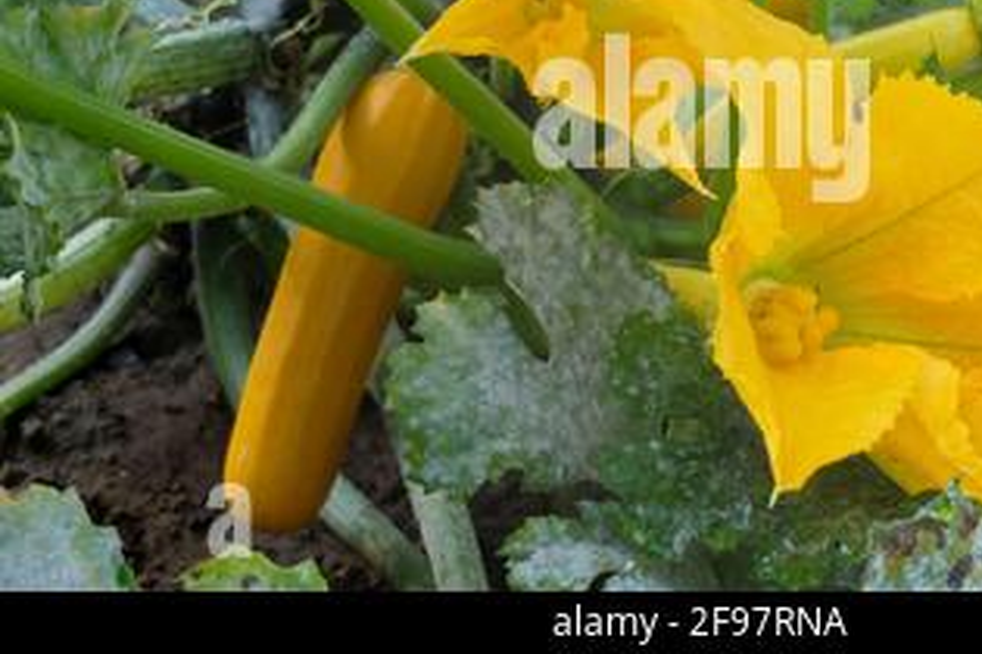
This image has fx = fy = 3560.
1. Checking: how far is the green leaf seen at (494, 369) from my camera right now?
114.1 cm
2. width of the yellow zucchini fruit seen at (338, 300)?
4.1 cm
